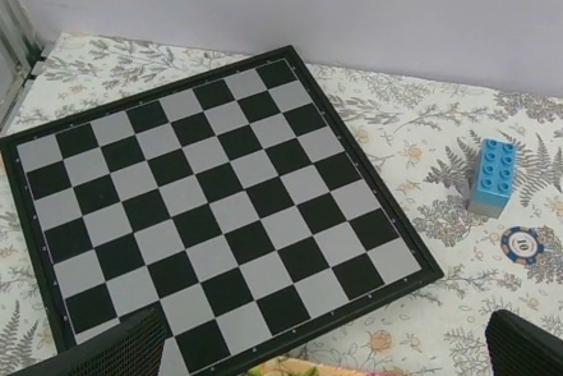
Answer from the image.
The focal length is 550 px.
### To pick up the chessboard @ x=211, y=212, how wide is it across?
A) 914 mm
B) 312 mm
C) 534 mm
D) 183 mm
B)

